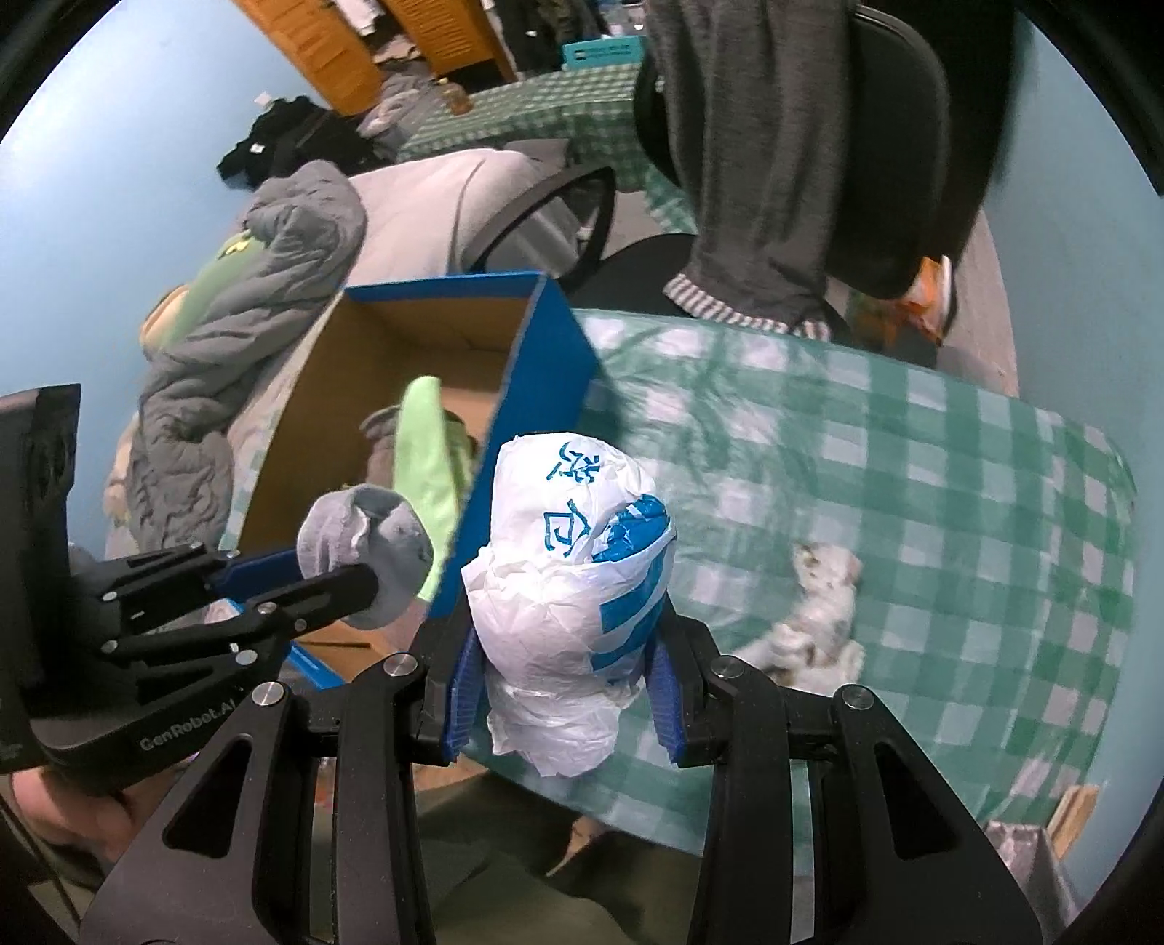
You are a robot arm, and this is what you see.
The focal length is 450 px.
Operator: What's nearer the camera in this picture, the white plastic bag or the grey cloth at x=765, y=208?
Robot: Should be the white plastic bag.
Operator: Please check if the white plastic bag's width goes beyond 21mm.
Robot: Yes
